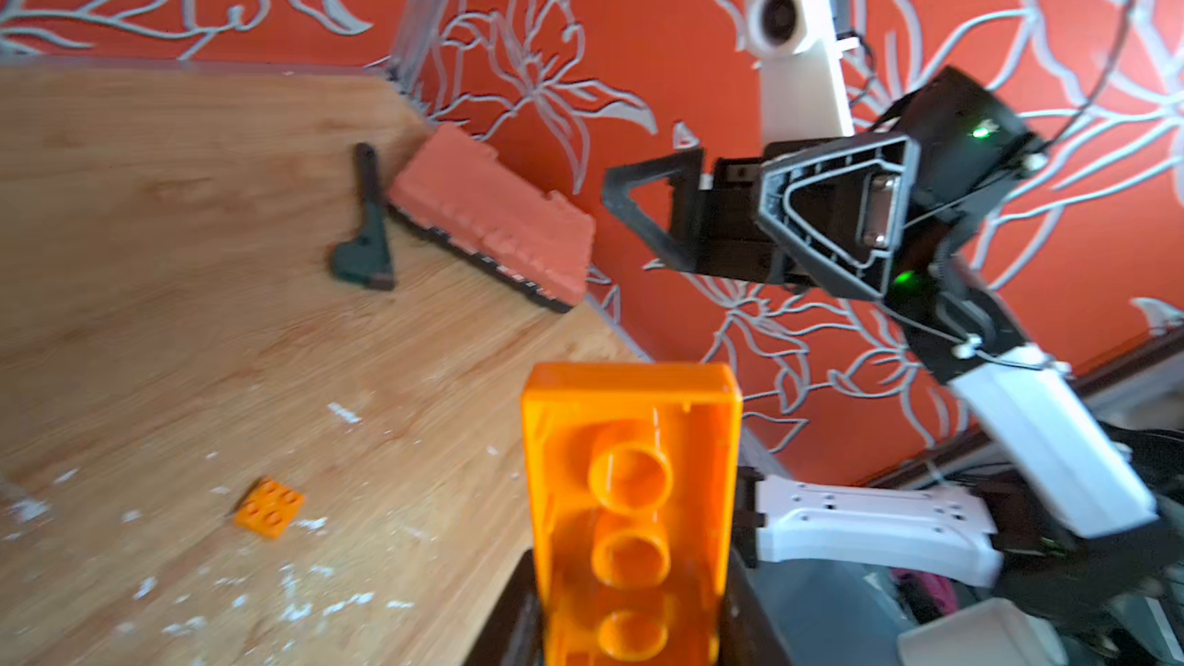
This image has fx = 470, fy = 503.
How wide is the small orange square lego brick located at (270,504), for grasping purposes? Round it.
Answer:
Approximately 4 centimetres.
